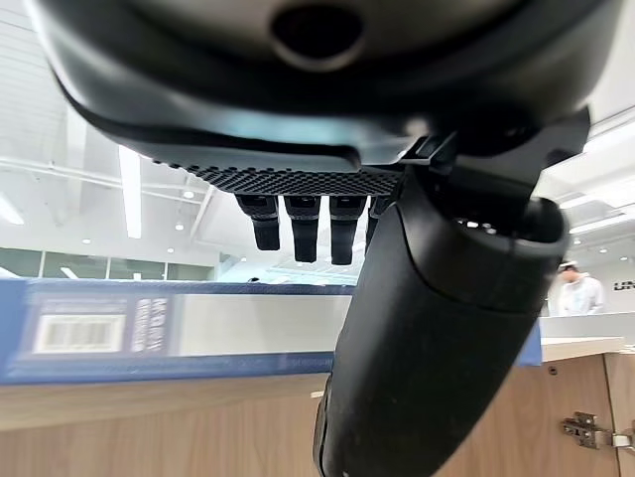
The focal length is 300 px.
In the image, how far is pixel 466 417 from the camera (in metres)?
0.07

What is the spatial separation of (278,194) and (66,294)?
8.7 centimetres

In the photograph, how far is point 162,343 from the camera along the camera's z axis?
0.365 ft

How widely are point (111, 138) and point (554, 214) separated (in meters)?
0.09

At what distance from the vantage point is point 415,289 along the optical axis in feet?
0.20

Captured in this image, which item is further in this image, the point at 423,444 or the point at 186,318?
the point at 186,318

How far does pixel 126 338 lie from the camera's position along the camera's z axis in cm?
10.9

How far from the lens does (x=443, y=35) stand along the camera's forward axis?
0.04m

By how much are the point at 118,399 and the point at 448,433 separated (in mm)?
120

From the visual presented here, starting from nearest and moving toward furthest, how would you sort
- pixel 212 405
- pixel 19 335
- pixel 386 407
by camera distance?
pixel 386 407 < pixel 19 335 < pixel 212 405

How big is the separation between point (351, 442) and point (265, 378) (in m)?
0.05

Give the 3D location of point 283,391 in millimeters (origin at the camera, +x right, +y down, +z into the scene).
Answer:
(-22, 62, 132)

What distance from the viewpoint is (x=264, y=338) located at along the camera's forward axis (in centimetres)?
12.1

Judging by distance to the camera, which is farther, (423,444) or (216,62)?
(423,444)

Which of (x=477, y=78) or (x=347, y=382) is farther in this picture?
(x=347, y=382)

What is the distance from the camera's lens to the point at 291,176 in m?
0.08

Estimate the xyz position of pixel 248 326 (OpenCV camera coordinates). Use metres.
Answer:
(-0.034, 0.031, 0.120)

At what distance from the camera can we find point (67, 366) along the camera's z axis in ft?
0.34

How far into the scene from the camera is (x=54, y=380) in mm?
102

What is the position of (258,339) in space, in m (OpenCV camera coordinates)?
(-0.030, 0.036, 0.120)

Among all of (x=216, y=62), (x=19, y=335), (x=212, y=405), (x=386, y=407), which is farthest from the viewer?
(x=212, y=405)

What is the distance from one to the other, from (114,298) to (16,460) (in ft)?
0.39

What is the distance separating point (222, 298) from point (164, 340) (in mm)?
25
